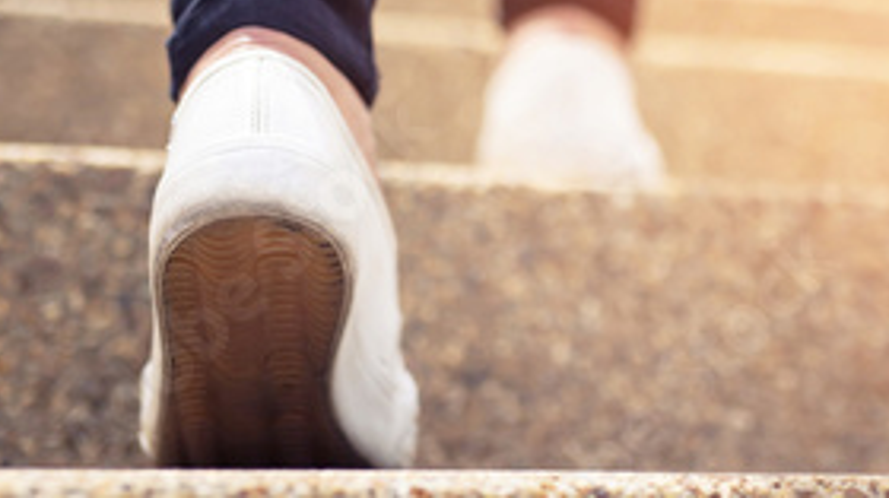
The sneaker sole is at a depth of 69 cm.
